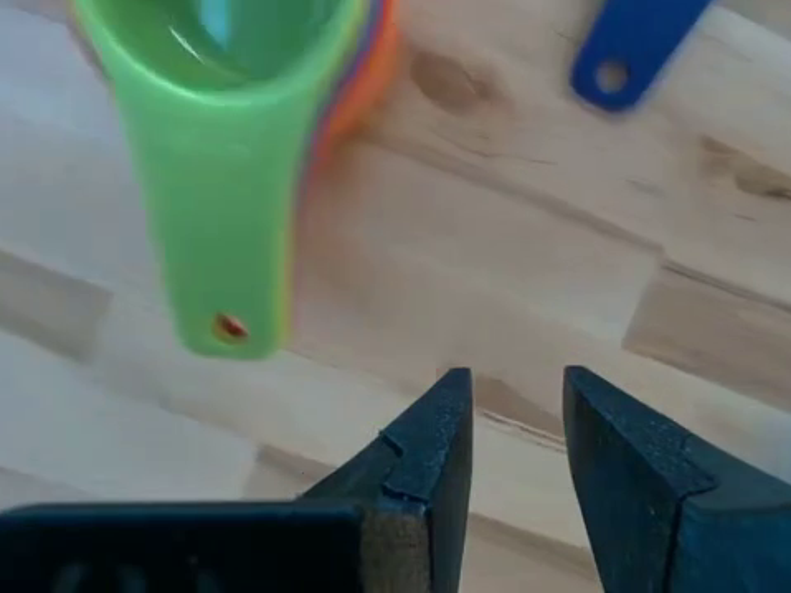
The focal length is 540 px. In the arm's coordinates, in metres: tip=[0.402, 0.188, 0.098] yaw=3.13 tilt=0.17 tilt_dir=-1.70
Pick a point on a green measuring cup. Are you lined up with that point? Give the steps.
Green measuring cup: pixel (222, 65)
Going straight down, the gripper lands at: (494, 294)
Offset right in the picture ≈ -0.076 m
Offset up in the picture ≈ 0.073 m
Picture right, in the arm's axes = (cos(yaw), sin(yaw)) = (cos(3.13), sin(3.13)) = (-1.000, 0.012)
Picture up, in the arm's axes = (-sin(yaw), cos(yaw)) = (-0.012, -1.000)
Move = offset right × picture right + offset up × picture up = -0.076 × (-1.000, 0.012) + 0.073 × (-0.012, -1.000) = (0.075, -0.074) m
Target = tip + move = (0.402, 0.188) + (0.075, -0.074) = (0.477, 0.114) m
Distance to move = √(0.075² + (-0.074)²) = 0.105 m
Lined up (within 0.02 m)? 0.105 ≥ 0.02, so no
